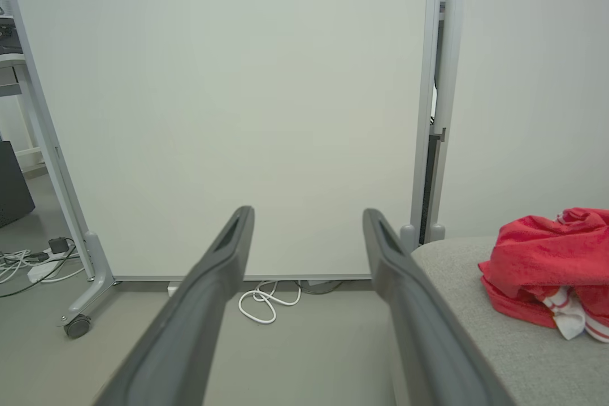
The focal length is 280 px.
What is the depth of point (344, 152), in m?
0.70
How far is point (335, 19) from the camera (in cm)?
59.2
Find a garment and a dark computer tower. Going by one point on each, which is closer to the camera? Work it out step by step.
Garment: pixel (577, 270), depth ≈ 24.1 cm
Dark computer tower: pixel (5, 193), depth ≈ 157.0 cm
Comparison: 24.1 < 157.0
Closer: garment
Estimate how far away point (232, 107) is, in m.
0.68
